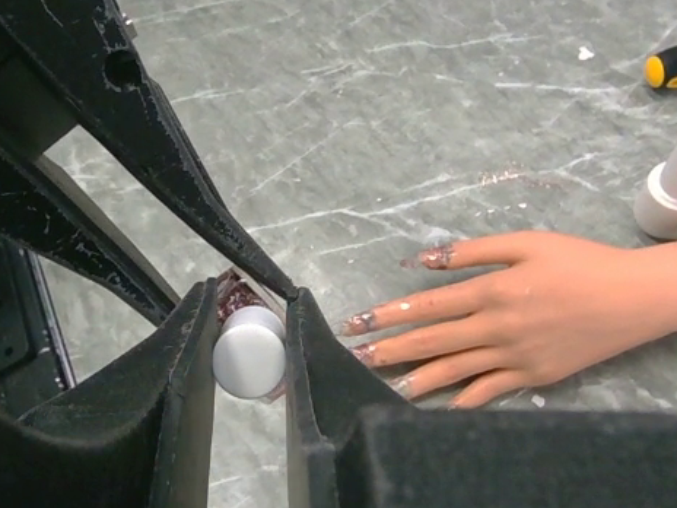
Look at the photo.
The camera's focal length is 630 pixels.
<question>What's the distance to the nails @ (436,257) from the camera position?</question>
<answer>~38.6 cm</answer>
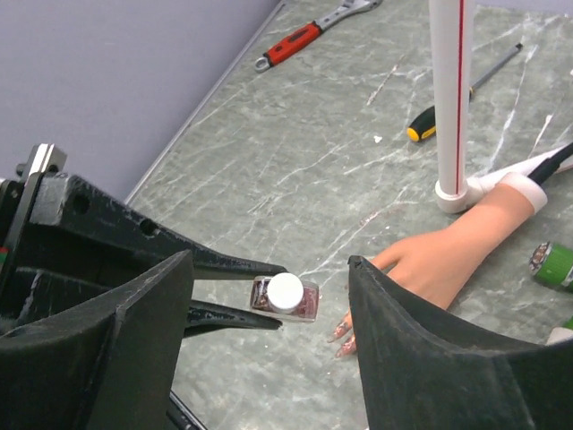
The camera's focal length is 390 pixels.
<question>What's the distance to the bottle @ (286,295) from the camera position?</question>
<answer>~17.4 cm</answer>
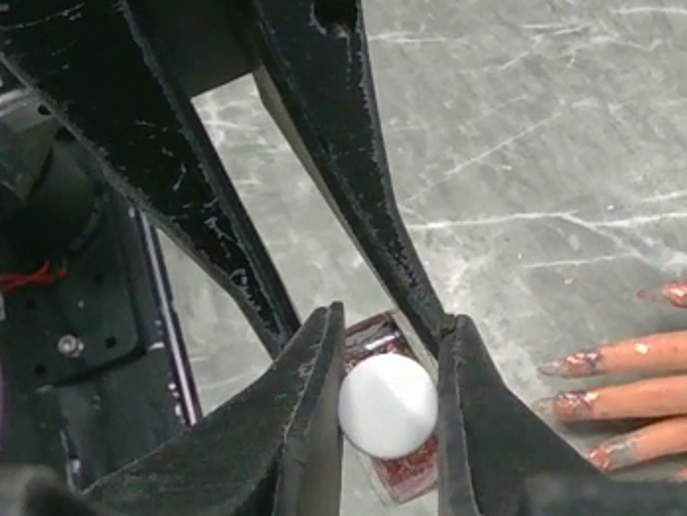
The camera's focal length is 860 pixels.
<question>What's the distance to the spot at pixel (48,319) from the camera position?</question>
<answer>~48.6 cm</answer>
